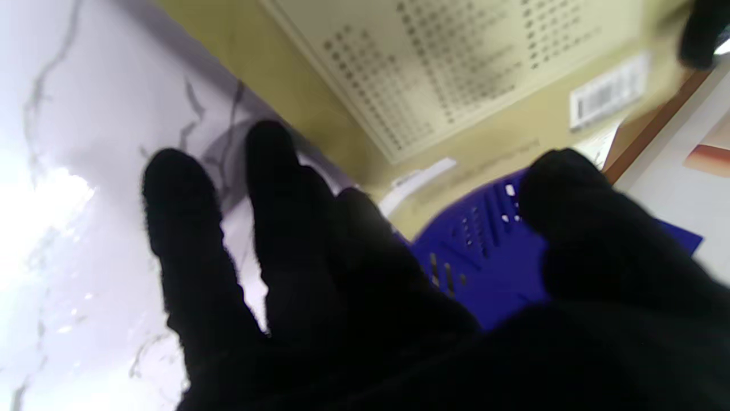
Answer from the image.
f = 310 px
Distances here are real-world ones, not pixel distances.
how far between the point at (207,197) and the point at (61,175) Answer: Close to 3.6cm.
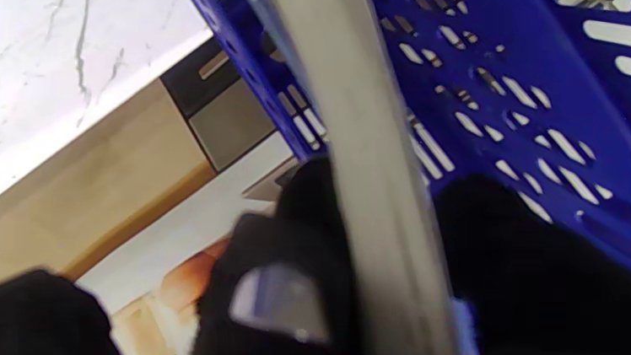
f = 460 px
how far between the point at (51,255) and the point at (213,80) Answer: Close to 27.4cm.
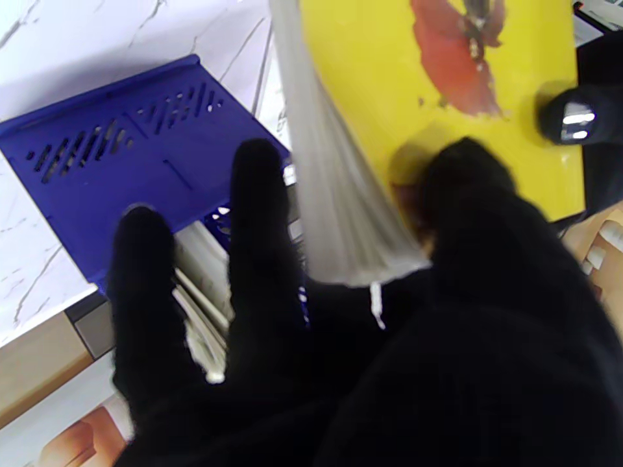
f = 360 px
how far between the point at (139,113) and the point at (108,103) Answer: Close to 2.2cm.
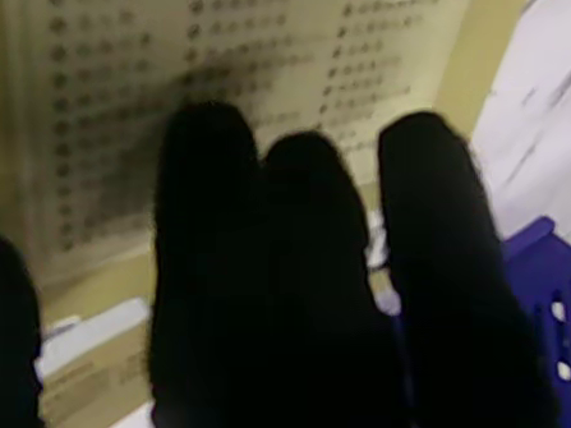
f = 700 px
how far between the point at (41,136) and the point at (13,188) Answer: Close to 1.1cm.
